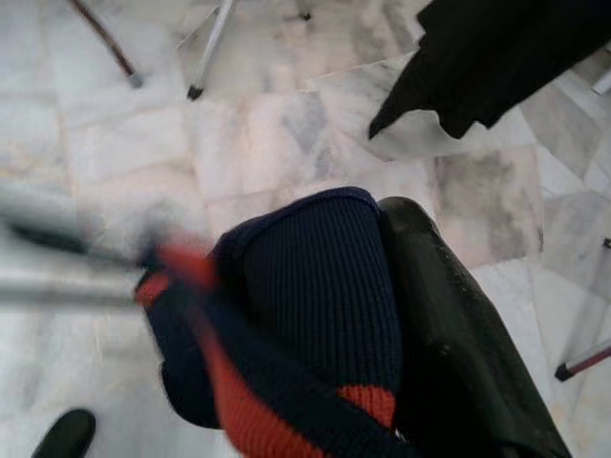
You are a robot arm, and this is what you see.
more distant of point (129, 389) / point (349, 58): Point (349, 58).
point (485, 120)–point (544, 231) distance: 33 cm.
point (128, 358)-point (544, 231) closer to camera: Point (128, 358).
